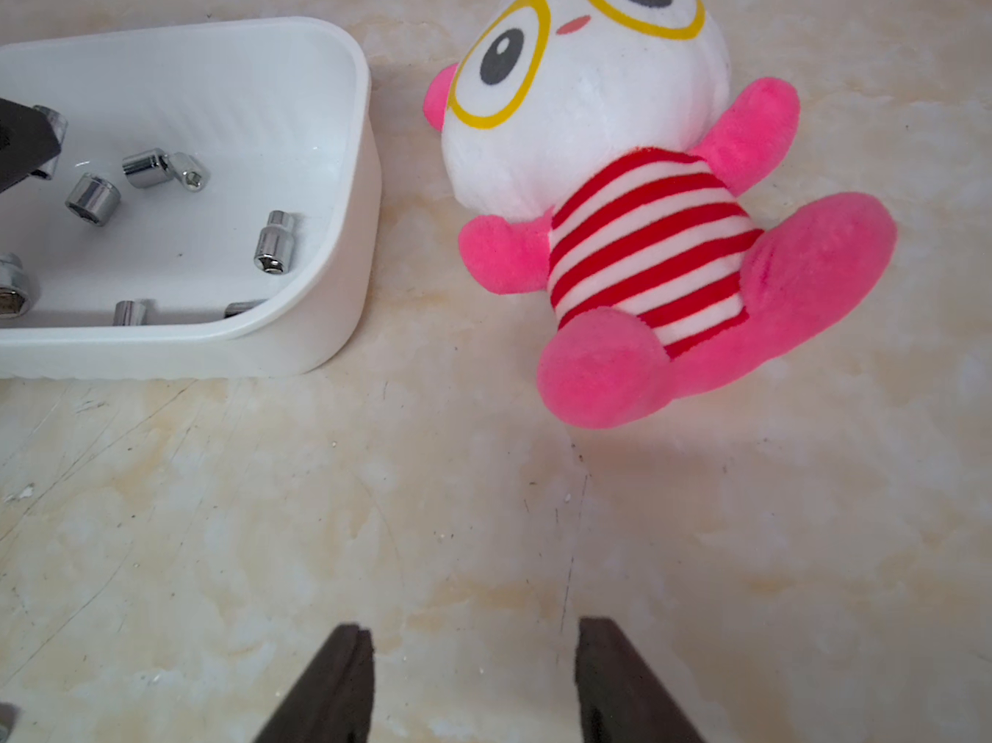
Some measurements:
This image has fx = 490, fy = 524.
Only counting the approach direction, the plush doll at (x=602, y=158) is forward of the fingertip plane by 133mm.
For alignment with the short socket at (x=0, y=284), the direction of travel is left.
In the gripper's frame, the short socket at (x=0, y=284) sits relative to its pointing line, up or down, at 14mm up.
To grasp the plush doll, the jaws have to slide right.
To be level with the short socket at (x=0, y=284), the gripper must still advance 188mm.
In this camera frame, the fingers aim at the plush doll once they move up.
